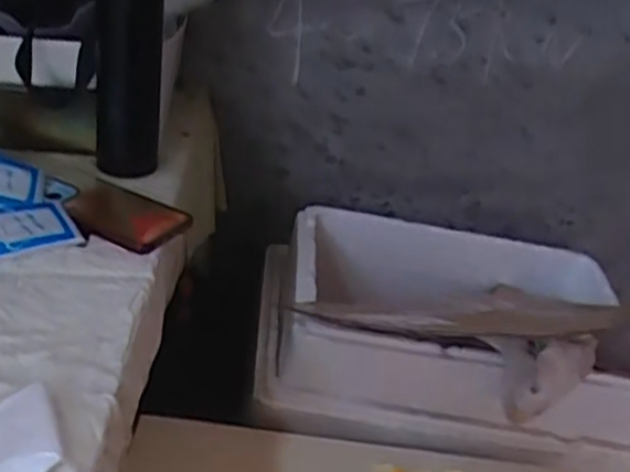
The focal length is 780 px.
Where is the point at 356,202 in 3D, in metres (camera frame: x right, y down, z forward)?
(0.062, -0.050, 1.160)

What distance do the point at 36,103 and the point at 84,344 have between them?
32.6 centimetres

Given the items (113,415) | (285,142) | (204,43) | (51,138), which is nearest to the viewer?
(113,415)

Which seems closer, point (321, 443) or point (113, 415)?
point (113, 415)

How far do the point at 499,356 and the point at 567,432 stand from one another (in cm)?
13.2

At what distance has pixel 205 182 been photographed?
1.00 meters

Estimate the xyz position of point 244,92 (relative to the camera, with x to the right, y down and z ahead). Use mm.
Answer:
(-89, -182, 990)

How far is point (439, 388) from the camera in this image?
2.821 ft

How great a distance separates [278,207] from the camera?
1.04 metres

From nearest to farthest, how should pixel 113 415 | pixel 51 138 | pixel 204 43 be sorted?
pixel 113 415
pixel 51 138
pixel 204 43

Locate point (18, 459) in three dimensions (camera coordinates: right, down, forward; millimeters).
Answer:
(-173, 130, 451)

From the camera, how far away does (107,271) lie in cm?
63.6

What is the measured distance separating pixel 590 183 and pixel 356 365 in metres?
0.42

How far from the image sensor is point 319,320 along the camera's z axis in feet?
2.66

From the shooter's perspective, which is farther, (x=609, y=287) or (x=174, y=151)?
(x=609, y=287)

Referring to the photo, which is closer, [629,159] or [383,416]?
[383,416]

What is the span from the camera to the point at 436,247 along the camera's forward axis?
104.1 centimetres

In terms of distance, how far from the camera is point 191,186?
100.5cm

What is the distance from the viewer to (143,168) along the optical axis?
2.533ft

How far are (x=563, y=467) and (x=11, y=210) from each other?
24.32 inches

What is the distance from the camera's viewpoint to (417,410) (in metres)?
0.87

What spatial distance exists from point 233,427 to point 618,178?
0.59m

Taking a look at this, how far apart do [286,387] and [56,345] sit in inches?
13.94
